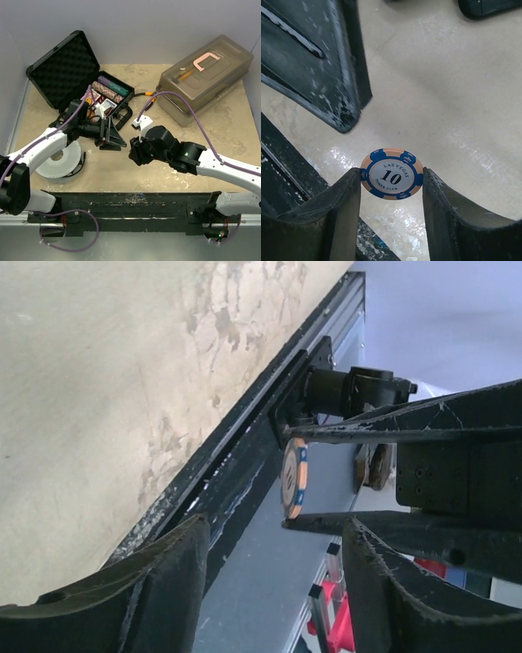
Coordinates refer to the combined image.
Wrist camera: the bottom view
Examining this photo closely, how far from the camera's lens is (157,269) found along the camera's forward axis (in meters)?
0.282

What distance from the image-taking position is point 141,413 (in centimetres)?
30.0

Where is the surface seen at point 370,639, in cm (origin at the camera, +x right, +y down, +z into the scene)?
(2.8, 4.6, 9.3)

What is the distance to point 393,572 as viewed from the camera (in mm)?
87

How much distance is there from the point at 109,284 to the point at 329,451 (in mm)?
539

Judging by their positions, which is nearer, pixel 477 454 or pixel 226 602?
pixel 477 454

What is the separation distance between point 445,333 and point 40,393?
0.684 metres

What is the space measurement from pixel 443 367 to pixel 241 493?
52.5cm

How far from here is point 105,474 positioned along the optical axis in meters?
0.283

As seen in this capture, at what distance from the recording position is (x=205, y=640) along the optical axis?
0.456 m

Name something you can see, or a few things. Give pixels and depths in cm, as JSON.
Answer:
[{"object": "chip", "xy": [296, 480], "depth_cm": 17.2}]

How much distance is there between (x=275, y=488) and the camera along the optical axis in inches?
21.27

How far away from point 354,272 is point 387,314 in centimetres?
10.6

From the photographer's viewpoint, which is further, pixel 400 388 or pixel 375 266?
pixel 375 266

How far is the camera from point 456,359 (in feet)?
2.312

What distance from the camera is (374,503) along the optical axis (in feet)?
3.335

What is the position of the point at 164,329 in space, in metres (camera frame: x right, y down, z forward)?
(-0.074, -0.099, 0.302)

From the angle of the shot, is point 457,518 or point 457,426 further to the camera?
point 457,518
